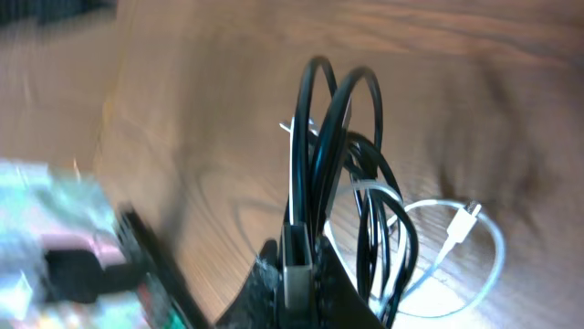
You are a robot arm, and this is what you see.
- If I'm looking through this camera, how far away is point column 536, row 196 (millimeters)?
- Around 181mm.
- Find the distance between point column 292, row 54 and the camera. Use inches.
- The depth is 13.8in.
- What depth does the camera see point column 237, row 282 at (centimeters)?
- Approximately 37.0cm.
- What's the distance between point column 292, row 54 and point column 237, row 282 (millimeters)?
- I'd say 287mm.
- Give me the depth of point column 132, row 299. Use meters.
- It's roughly 0.453m from the lens.
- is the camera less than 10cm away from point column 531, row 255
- no
